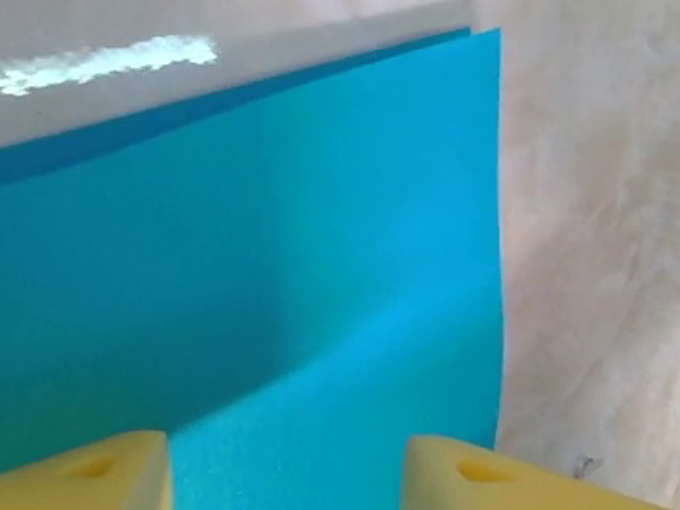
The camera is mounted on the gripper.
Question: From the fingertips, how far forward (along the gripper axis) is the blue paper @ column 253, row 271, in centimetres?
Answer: About 1.6 centimetres

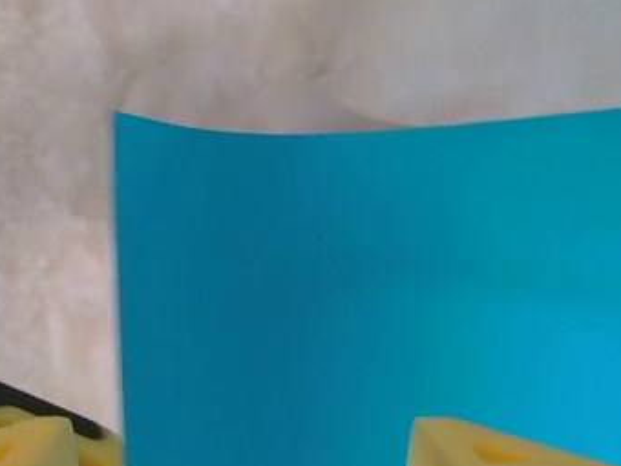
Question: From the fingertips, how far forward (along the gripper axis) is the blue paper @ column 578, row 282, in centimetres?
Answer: About 5.6 centimetres

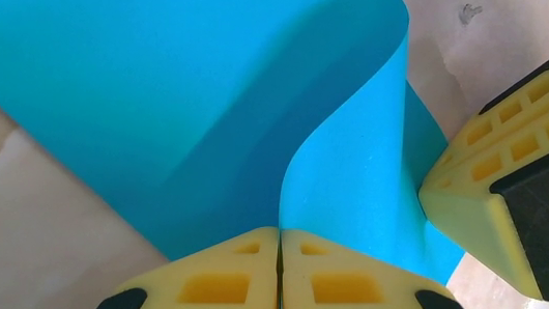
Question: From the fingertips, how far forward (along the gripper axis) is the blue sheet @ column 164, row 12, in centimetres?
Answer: About 2.9 centimetres

